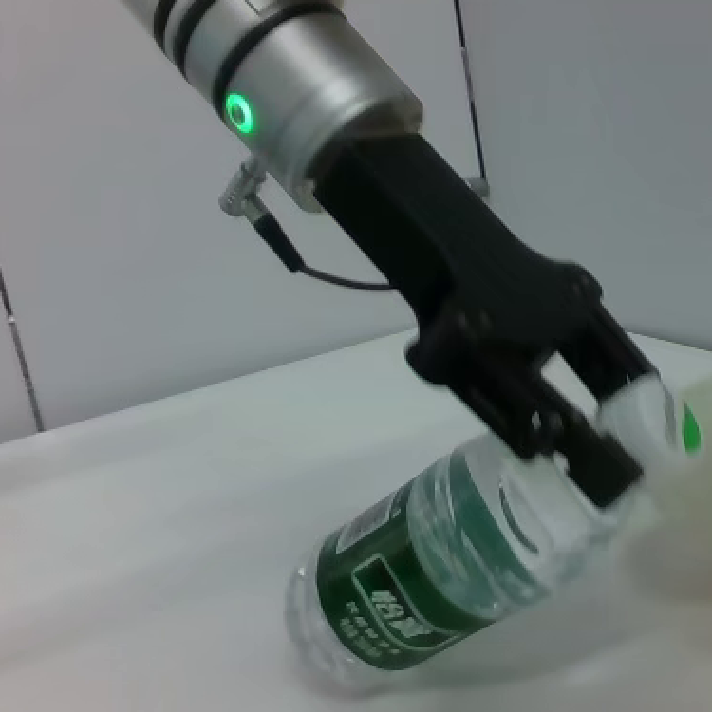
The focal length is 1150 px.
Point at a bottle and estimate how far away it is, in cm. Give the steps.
Location: (492, 528)
Endpoints: (405, 486), (495, 621)
Apparent span = sqrt((495 - 405)^2 + (621 - 486)^2) = 162 px
Real span: about 5.8 cm
Depth = focal length * real span / apparent span = 1150 * 5.8 / 162 = 41.2 cm
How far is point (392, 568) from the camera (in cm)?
40.7
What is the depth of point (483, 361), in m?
0.35
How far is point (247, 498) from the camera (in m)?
0.68
